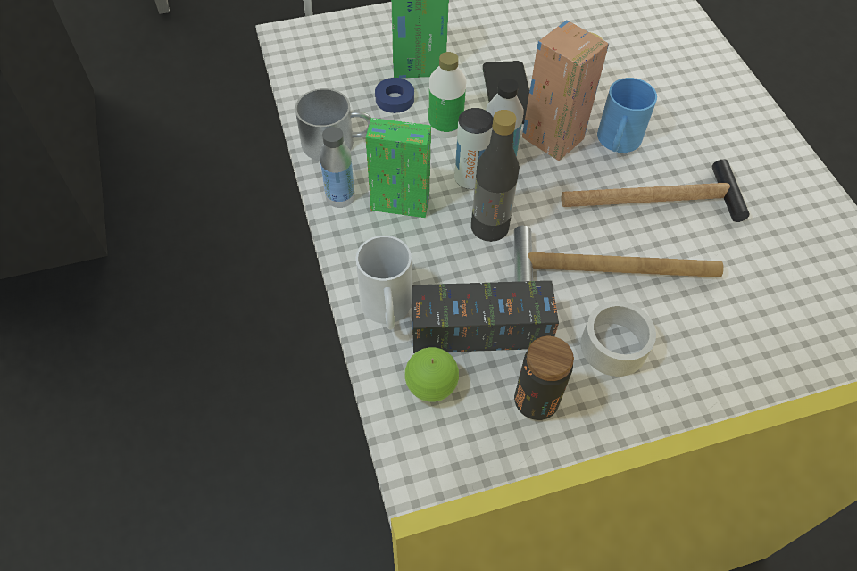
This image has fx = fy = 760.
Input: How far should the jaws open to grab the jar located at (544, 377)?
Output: 5.8 centimeters
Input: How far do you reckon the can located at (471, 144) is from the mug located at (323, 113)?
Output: 29.1 centimeters
